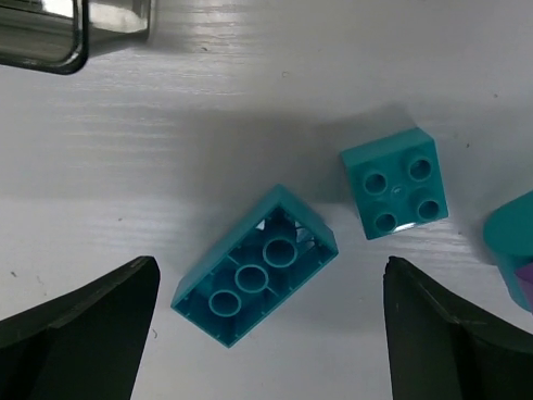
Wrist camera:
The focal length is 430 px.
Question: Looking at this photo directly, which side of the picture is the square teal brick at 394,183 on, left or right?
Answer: right

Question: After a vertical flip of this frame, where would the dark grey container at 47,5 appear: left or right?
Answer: left

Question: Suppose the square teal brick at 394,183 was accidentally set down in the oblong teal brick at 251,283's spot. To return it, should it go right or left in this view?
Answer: right

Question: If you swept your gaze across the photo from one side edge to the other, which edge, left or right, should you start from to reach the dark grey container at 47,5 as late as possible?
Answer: right

